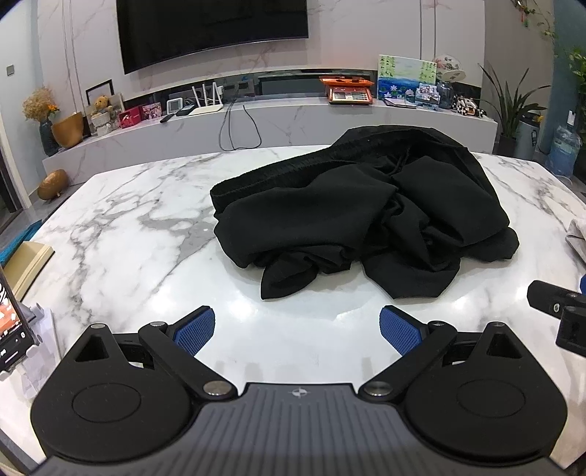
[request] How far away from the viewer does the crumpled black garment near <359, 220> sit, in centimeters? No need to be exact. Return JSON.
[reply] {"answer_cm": 21}
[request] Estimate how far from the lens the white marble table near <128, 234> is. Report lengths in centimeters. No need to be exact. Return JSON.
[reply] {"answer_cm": 31}
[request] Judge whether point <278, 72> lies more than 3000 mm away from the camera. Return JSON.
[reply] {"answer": false}
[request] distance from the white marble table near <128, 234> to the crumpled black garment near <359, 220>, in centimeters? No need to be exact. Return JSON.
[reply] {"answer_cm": 29}
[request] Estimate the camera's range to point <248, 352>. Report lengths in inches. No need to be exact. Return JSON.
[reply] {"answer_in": 7}
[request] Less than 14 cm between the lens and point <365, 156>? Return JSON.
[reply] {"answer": false}
